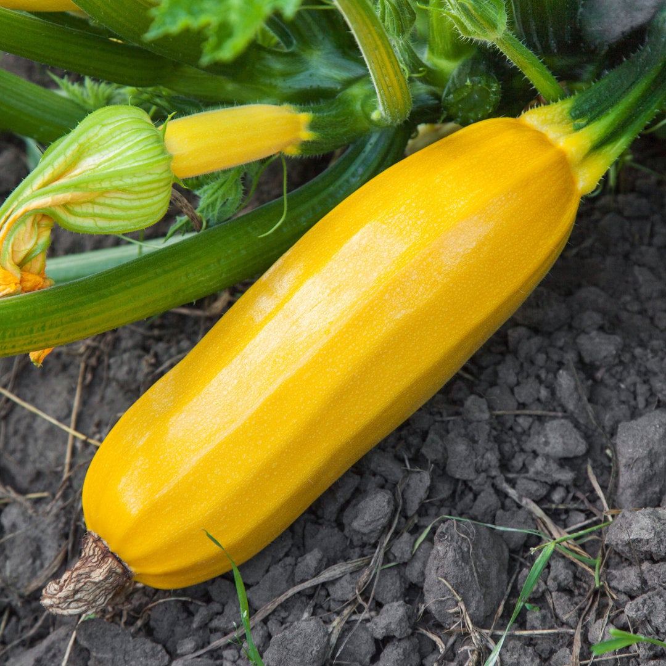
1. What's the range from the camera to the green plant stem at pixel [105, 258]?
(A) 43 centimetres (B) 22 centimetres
A
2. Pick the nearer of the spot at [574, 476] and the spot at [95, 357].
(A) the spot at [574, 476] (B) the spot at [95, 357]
A
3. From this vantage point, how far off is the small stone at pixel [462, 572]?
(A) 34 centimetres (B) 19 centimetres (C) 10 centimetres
A
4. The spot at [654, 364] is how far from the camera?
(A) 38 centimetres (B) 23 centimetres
A
